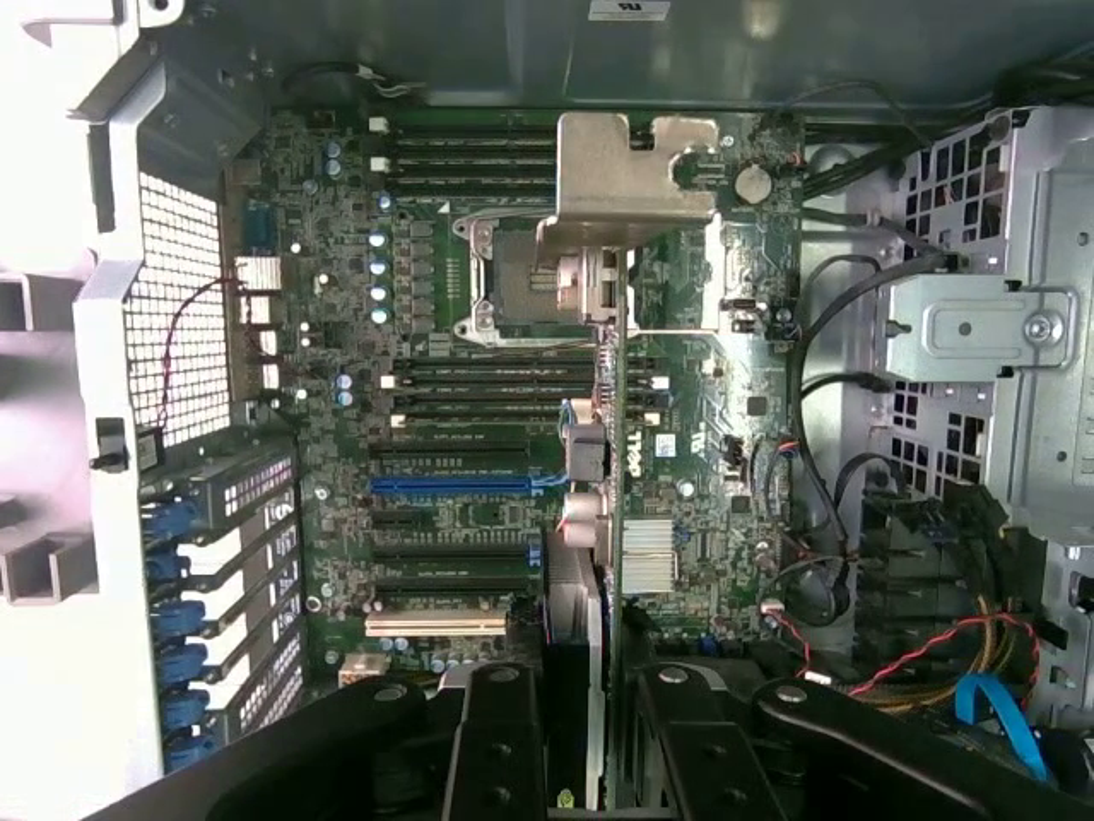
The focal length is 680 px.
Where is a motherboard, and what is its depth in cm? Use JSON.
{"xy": [438, 409], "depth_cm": 37.8}
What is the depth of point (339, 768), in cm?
8.8
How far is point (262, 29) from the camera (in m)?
0.269
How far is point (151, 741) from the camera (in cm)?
24.4
